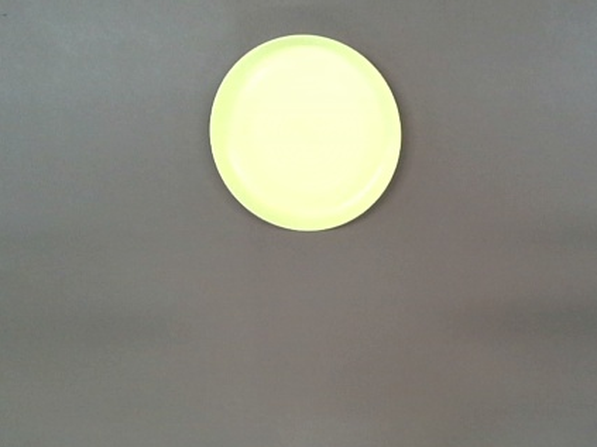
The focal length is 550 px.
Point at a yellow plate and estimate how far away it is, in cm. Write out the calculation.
Position in the image: (306, 136)
Opposite edges: (305, 35), (305, 230)
Span in pixels = 230 − 35 = 195 px
Actual span ≈ 18.6 cm
Depth = focal length × actual span ÷ span in pixels = 550 × 18.6 ÷ 195 = 52.5 cm
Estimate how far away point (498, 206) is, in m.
0.56
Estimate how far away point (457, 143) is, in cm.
54.5
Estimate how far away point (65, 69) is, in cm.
52.9
